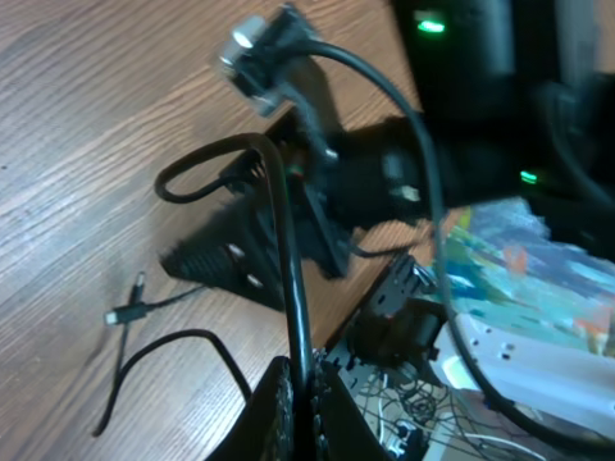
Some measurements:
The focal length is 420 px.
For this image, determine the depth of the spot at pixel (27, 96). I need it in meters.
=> 0.410 m.
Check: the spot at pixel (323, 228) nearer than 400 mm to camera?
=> Yes.
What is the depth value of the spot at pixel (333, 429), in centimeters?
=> 6.2 cm.
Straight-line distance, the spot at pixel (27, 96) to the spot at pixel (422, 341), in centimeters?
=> 46.5 cm.
